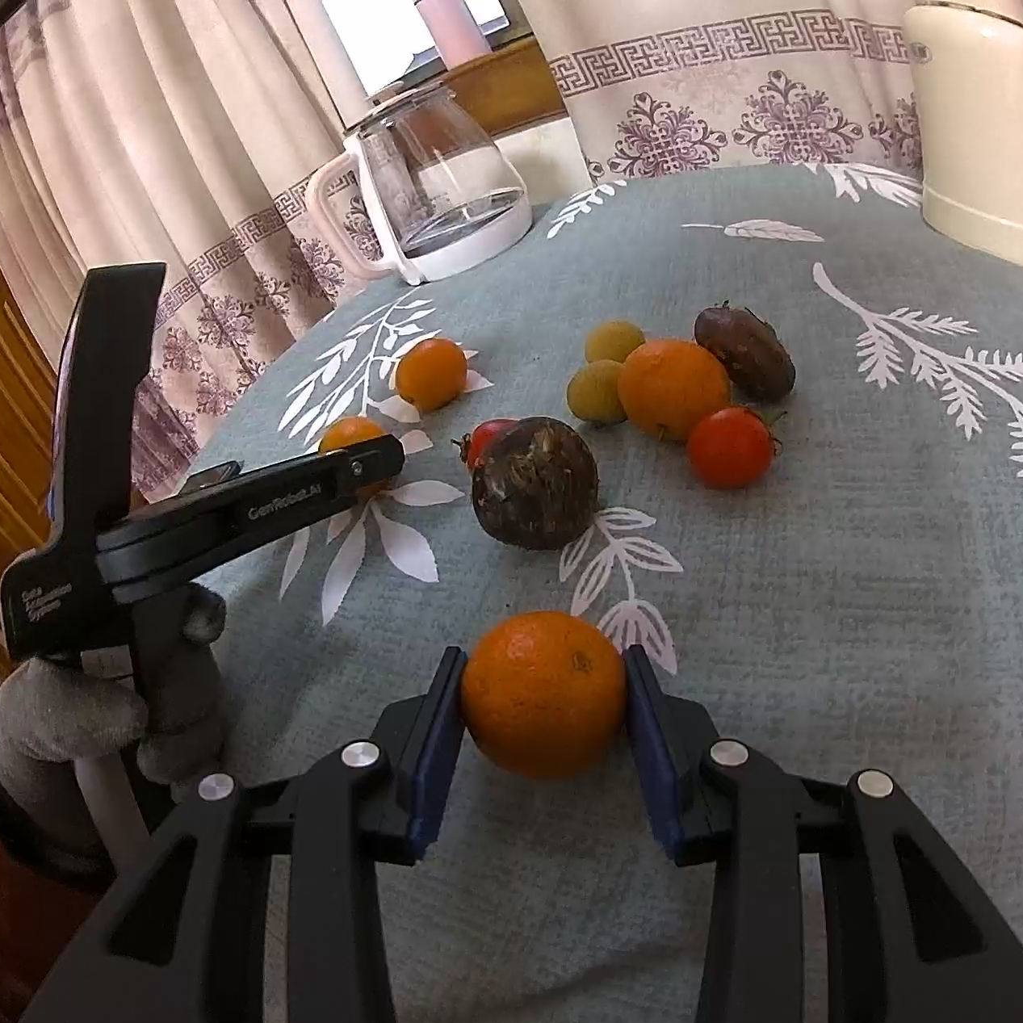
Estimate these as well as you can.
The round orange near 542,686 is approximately 3.6 cm in width.
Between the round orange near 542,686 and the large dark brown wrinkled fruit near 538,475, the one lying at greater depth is the large dark brown wrinkled fruit.
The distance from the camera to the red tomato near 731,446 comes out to 14.3 cm.
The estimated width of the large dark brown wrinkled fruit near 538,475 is 4.1 cm.
